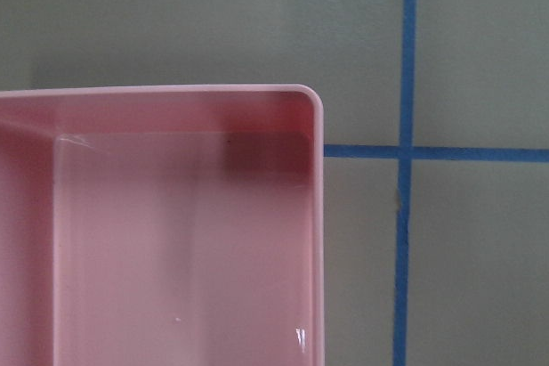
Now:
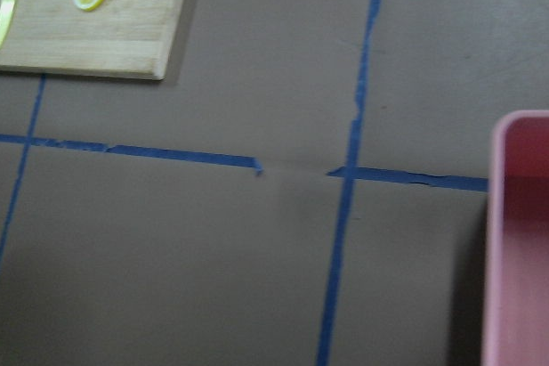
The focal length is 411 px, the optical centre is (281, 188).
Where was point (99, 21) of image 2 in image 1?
out of view
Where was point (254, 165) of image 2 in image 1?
out of view
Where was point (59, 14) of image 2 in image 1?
out of view
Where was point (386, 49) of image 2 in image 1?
out of view
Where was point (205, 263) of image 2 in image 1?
out of view
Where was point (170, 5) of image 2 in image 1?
out of view
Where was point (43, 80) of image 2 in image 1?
out of view
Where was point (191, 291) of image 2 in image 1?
out of view
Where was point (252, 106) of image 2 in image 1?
out of view
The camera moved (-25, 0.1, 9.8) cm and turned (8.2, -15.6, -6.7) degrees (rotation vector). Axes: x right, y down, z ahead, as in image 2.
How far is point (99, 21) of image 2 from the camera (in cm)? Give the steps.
In image 1: out of view, so can't triangulate
Depth by eye ~ 46.6 cm
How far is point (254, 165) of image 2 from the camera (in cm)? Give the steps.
In image 1: out of view, so can't triangulate
Depth by eye ~ 37.9 cm
